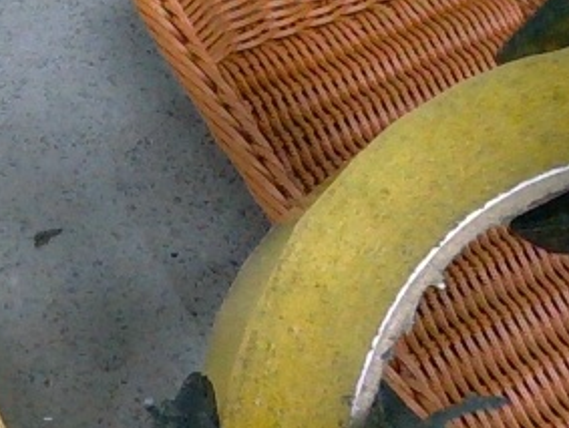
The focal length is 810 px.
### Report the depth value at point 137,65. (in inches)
14.5 inches.

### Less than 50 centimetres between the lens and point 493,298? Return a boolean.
True

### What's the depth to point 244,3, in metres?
0.360 metres.

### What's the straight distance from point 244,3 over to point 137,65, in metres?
0.056 metres.

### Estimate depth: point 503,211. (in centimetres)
10.4 centimetres.

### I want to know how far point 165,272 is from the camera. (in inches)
12.5 inches.

